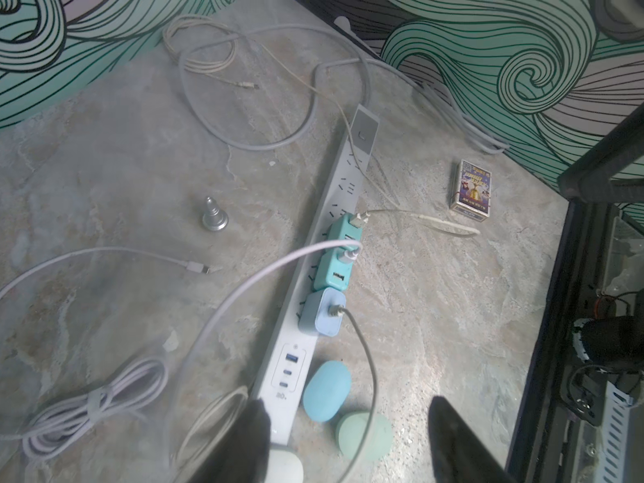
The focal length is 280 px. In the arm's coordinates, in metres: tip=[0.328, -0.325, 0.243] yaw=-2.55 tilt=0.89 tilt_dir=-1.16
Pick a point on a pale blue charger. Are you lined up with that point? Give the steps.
Pale blue charger: at (321, 311)
Going straight down, the gripper lands at: (301, 386)
Offset right in the picture ~ 0.011 m
Offset up in the picture ~ 0.063 m
Picture right, in the arm's axes = (cos(yaw), sin(yaw)) = (cos(-2.55), sin(-2.55)) = (-0.830, -0.558)
Picture up, in the arm's axes = (-sin(yaw), cos(yaw)) = (0.558, -0.830)
Move = offset right * picture right + offset up * picture up = 0.011 * (-0.830, -0.558) + 0.063 * (0.558, -0.830) = (0.026, -0.058) m
Target = tip + move = (0.328, -0.325) + (0.026, -0.058) = (0.354, -0.383) m
Length of the move = sqrt(0.026**2 + (-0.058)**2) = 0.064 m
Lined up (within 0.02 m)? 0.064 >= 0.02, so no
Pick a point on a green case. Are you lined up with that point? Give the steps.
Green case: at (363, 434)
Going straight down, the gripper lands at: (301, 386)
Offset right in the picture ~ 0.066 m
Offset up in the picture ~ -0.042 m
Picture right, in the arm's axes = (cos(yaw), sin(yaw)) = (cos(-2.55), sin(-2.55)) = (-0.830, -0.558)
Picture up, in the arm's axes = (-sin(yaw), cos(yaw)) = (0.558, -0.830)
Move = offset right * picture right + offset up * picture up = 0.066 * (-0.830, -0.558) + (-0.042) * (0.558, -0.830) = (-0.078, -0.002) m
Target = tip + move = (0.328, -0.325) + (-0.078, -0.002) = (0.250, -0.327) m
Length of the move = sqrt((-0.078)**2 + (-0.002)**2) = 0.078 m
Lined up (within 0.02 m)? 0.078 >= 0.02, so no
